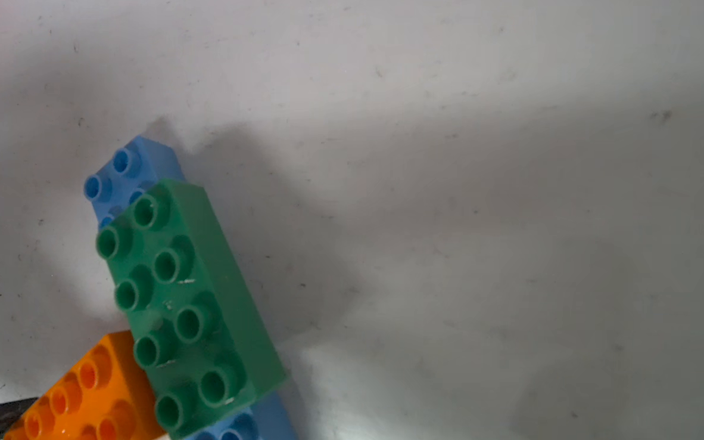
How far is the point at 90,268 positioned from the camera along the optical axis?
159 millimetres

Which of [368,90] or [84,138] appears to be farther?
[84,138]

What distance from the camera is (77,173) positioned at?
16.4 cm

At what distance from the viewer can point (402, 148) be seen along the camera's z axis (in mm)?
132

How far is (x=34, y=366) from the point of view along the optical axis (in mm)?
162

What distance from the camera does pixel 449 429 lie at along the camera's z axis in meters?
0.12

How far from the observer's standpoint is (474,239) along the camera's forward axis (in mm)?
126

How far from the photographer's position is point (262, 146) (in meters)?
0.14

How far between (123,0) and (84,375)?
14.8 cm

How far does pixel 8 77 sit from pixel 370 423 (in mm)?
232

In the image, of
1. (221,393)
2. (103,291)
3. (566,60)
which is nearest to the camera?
(221,393)

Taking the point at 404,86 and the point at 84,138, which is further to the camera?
the point at 84,138

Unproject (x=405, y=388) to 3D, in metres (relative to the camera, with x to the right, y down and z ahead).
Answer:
(0.015, 0.048, 0.127)

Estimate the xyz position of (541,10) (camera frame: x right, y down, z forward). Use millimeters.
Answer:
(50, -53, 127)

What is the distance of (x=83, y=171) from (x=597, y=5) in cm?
19.0

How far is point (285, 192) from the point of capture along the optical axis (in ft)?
0.46

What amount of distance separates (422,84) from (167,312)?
0.10m

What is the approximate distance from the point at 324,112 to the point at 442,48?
0.04m

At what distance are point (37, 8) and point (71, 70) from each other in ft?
0.15

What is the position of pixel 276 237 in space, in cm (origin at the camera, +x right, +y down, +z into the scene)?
(-2.7, 0.6, 13.9)

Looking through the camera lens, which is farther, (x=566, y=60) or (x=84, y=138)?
(x=84, y=138)

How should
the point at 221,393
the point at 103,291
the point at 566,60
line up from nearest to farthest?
the point at 221,393 → the point at 566,60 → the point at 103,291

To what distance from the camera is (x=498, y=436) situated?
120 millimetres
